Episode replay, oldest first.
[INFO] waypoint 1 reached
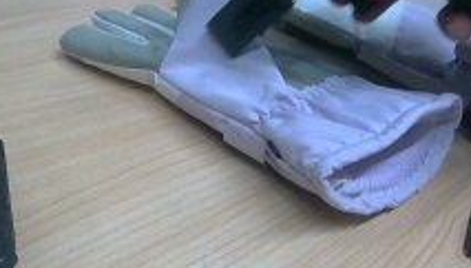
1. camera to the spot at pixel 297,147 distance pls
The camera is 20.9 centimetres from the spot at pixel 297,147.
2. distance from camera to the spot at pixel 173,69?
I'd estimate 27.4 centimetres.
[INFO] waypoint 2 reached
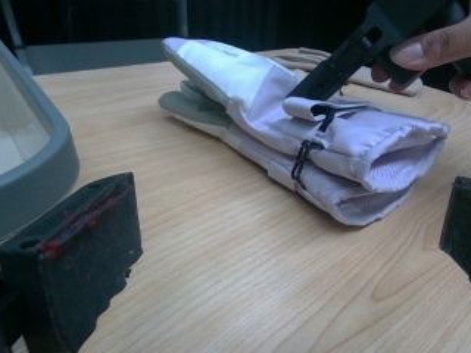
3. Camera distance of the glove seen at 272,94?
Around 25.3 centimetres.
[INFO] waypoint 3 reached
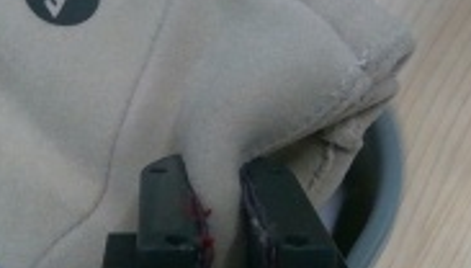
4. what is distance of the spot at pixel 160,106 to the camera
Maybe 12.1 centimetres.
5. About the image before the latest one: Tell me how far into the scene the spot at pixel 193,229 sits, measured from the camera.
20.2 centimetres, roughly.
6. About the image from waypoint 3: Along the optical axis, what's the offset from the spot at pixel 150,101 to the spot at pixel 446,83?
by 10.5 centimetres
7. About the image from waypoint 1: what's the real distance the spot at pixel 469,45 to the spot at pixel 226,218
18.1 centimetres or so.
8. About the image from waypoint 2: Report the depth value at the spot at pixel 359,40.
Around 19.2 centimetres.
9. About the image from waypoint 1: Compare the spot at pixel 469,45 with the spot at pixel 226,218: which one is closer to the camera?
The spot at pixel 226,218 is the nearer one.
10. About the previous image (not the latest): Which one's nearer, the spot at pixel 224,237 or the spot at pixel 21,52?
Going with the spot at pixel 224,237.
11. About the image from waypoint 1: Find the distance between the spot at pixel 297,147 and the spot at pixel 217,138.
I'd say 6.6 centimetres.
